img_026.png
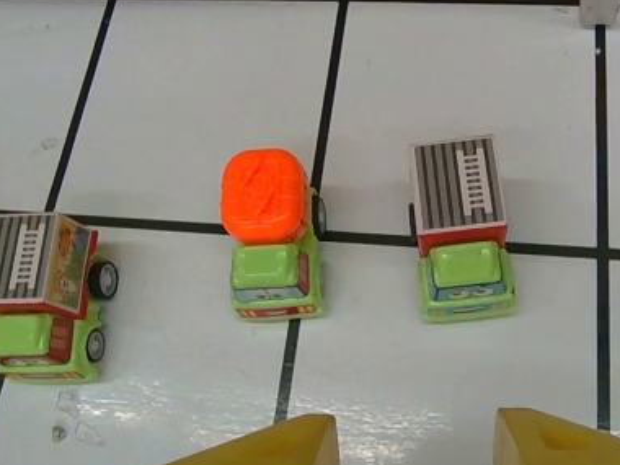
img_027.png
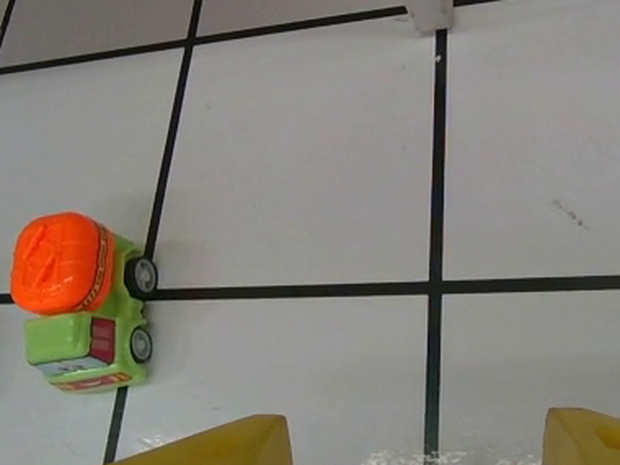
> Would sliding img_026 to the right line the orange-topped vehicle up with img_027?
no
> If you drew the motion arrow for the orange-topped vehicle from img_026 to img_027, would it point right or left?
left
